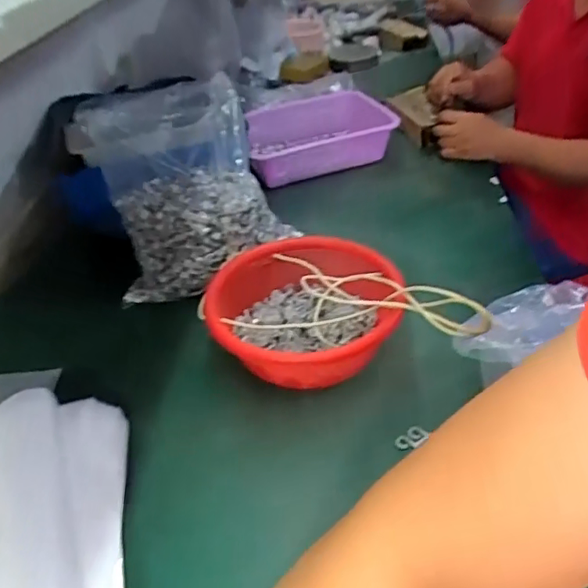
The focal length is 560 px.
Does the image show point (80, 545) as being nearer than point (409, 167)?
Yes

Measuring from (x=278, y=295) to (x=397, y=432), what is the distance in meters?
0.22

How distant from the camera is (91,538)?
491 mm

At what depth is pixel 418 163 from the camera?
0.92 metres

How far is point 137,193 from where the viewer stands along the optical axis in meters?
0.73

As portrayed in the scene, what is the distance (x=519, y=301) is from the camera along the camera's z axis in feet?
1.95

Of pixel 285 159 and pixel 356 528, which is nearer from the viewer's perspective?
pixel 356 528

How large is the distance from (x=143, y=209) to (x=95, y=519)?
38.9 centimetres

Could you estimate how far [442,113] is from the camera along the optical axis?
0.90m

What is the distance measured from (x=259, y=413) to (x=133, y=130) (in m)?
0.39

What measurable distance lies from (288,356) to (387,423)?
128mm

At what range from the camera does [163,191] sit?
2.379ft

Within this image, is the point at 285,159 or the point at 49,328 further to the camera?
the point at 285,159

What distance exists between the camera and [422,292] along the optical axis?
1.793ft

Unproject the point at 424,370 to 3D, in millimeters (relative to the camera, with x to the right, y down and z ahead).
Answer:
(142, 83, 602)

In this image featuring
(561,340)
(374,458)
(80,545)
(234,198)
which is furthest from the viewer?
(234,198)

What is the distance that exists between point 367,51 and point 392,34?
8.3cm

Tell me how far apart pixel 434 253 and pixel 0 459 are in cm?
58.6

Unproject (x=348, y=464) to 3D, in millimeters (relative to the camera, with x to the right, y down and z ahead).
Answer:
(55, 172, 564)

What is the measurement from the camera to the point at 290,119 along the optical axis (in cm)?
95.8

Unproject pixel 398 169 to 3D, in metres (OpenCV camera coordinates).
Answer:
(0.171, -0.204, 0.910)

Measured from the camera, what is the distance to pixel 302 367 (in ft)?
1.85

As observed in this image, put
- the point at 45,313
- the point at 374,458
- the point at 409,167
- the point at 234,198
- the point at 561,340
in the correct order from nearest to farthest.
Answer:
the point at 561,340 → the point at 374,458 → the point at 234,198 → the point at 45,313 → the point at 409,167
